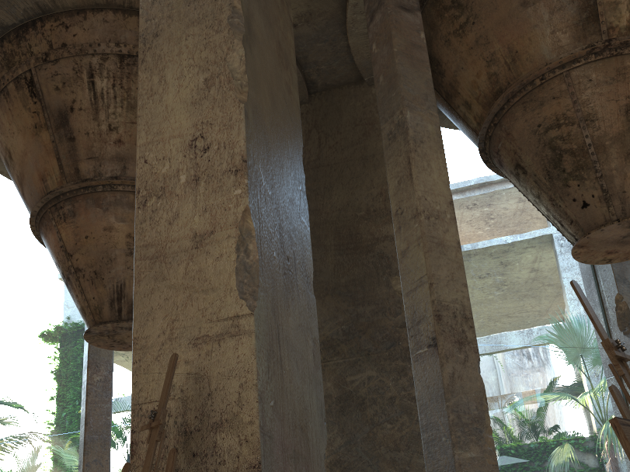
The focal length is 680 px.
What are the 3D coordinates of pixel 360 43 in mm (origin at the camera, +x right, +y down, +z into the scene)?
(468, -1954, 7368)

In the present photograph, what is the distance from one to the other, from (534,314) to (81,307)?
4492 centimetres

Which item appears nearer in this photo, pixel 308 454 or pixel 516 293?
pixel 308 454

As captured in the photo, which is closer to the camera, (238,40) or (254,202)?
(254,202)

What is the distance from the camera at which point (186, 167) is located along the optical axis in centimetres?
356

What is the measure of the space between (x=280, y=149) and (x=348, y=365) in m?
3.01

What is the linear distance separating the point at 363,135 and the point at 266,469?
17.5 ft

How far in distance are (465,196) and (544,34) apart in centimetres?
4061

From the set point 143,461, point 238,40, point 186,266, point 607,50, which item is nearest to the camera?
point 143,461

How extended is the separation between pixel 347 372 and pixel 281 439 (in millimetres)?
3500

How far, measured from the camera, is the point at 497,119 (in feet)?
20.2

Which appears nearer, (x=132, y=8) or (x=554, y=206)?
(x=554, y=206)

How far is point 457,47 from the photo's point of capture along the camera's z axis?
6321 mm

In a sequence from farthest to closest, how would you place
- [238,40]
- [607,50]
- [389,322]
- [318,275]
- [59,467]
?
[59,467] > [318,275] > [389,322] > [607,50] > [238,40]

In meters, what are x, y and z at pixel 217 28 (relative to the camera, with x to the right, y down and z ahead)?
(-0.54, -1.13, 3.92)

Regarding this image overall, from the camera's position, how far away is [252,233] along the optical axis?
334cm

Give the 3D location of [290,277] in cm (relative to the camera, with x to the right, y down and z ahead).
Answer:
(-14, 23, 378)

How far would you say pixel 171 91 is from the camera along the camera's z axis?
382cm

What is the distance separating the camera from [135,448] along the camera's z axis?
9.66ft

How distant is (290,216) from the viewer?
160 inches

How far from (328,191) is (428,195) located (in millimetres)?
2810

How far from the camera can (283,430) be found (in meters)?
3.12

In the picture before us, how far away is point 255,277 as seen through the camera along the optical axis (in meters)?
3.25
